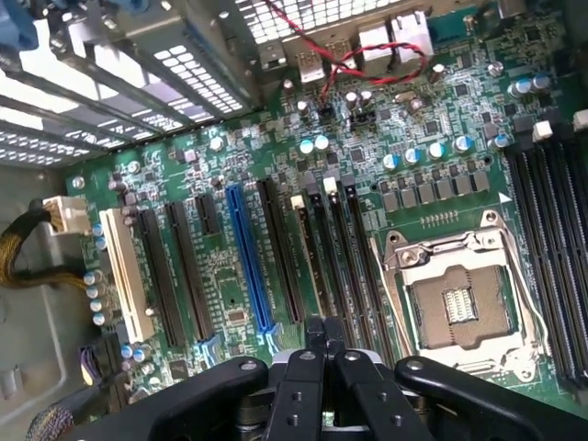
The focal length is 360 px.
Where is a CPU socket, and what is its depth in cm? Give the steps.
Pixel: (457, 306)
Edge pixels: (451, 235), (481, 372)
Span in pixels = √((481 - 451)² + (372 - 235)²) = 140 px
Real span ≈ 8.2 cm
Distance = focal length × real span / span in pixels = 360 × 8.2 / 140 = 21.1 cm
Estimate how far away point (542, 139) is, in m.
0.189
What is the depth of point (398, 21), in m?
0.183
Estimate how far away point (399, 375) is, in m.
0.101
